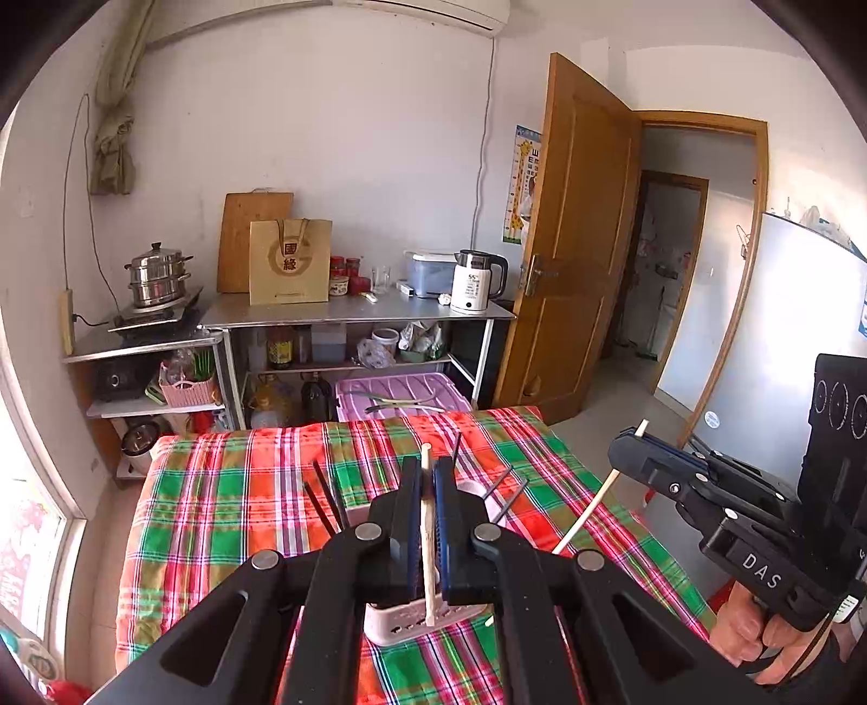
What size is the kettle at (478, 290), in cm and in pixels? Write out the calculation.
True size ≈ 23.9 cm
Endpoints: (476, 313), (482, 251)
Size in pixels = √((482 - 476)² + (313 - 251)²) = 62 px
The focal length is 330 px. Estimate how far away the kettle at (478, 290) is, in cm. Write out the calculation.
Depth = focal length · true size / size in pixels = 330 · 23.9 / 62 = 127.2 cm
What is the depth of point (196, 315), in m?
1.006
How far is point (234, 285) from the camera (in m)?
1.205
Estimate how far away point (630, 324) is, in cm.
319.1
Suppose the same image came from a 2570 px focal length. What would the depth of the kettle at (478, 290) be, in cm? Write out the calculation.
Depth = focal length · true size / size in pixels = 2570 · 23.9 / 62 = 990.7 cm
